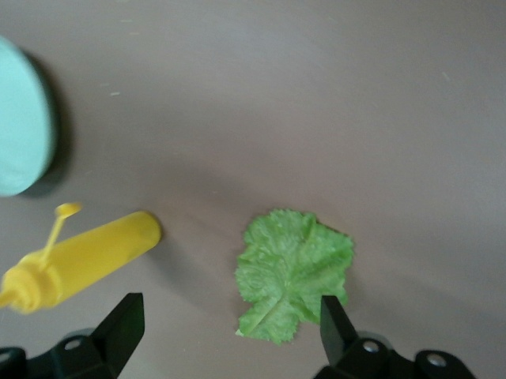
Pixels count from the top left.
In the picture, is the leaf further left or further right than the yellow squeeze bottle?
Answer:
Right.
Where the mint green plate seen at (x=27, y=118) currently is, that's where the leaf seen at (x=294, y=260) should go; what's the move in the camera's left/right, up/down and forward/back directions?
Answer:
Left 33.2cm, up 16.4cm, forward 8.3cm.
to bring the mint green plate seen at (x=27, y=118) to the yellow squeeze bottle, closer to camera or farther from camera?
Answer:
Closer.
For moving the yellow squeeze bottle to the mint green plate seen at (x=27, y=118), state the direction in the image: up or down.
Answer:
Up.
